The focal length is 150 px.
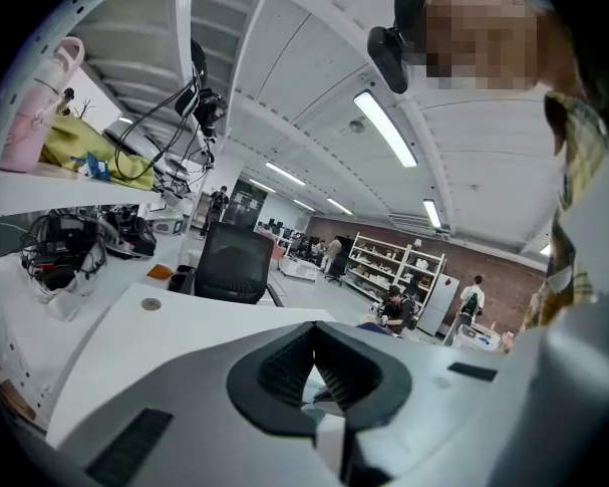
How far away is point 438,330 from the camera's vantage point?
2.74 m

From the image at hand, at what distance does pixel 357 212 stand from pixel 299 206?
2.07 metres

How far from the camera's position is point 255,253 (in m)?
1.08

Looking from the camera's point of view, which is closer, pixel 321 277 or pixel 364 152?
pixel 364 152

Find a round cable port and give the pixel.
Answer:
(150,304)

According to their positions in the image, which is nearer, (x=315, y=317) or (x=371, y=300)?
(x=315, y=317)

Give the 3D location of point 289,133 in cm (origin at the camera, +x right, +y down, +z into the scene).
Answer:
(-28.6, -201.5, 241.7)

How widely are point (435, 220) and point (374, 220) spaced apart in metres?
2.47

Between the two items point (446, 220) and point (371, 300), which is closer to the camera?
point (446, 220)

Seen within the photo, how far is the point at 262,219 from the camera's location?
4.92 metres

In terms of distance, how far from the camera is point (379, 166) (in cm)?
257.3

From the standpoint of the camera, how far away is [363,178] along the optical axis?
328.8 cm

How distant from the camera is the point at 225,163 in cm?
427.9

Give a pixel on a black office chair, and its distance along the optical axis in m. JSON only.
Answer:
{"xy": [232, 263], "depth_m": 0.974}

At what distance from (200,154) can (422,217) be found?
15.674 feet

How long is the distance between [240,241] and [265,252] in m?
0.20

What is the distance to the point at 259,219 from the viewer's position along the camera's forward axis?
491.6cm

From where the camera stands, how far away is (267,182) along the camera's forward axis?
4720 mm

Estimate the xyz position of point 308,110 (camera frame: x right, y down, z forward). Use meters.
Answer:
(0.045, -2.056, 1.919)
